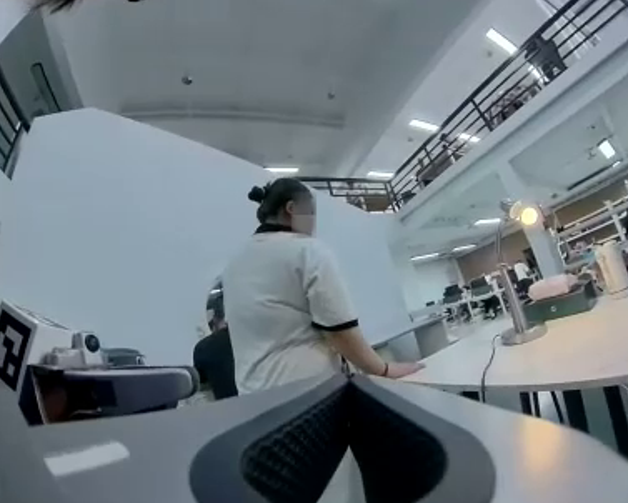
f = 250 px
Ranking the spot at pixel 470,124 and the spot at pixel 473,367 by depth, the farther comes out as the spot at pixel 470,124.
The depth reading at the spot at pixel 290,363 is 0.68 m.
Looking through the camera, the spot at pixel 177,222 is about 2.02 m away.
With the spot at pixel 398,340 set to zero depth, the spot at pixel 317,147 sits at 4.58 m.
